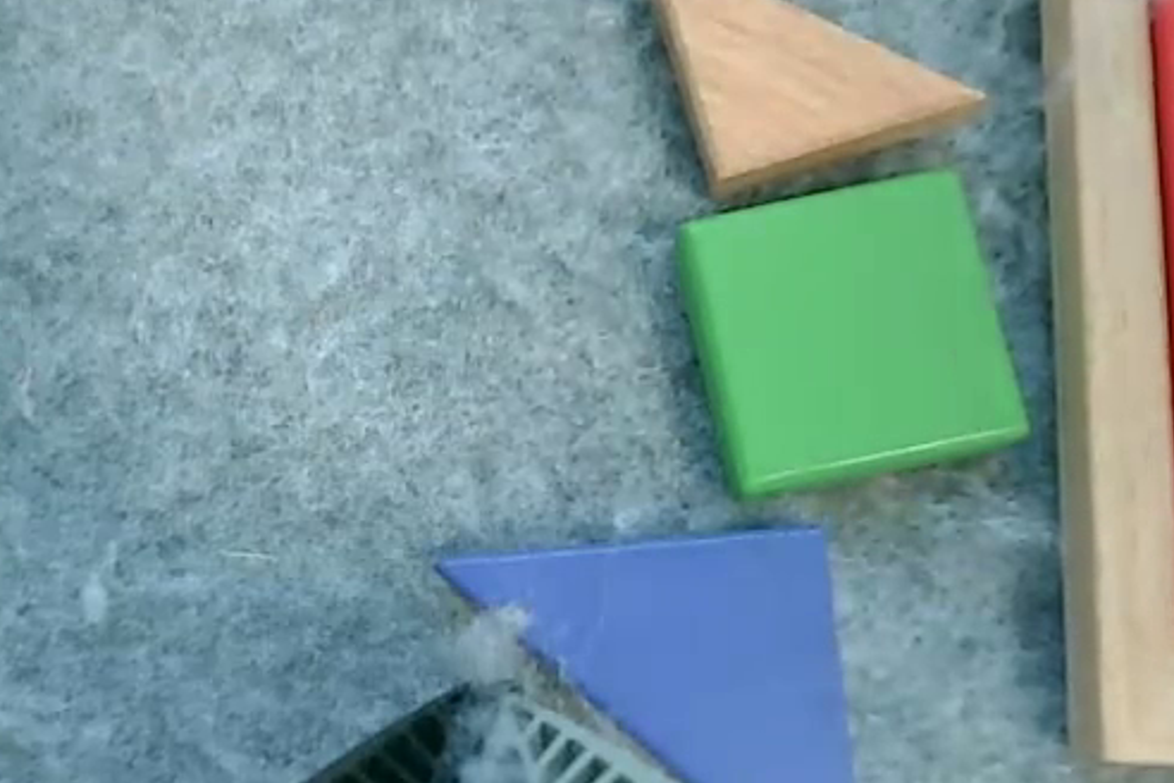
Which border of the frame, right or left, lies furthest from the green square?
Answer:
left
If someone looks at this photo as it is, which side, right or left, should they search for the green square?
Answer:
right
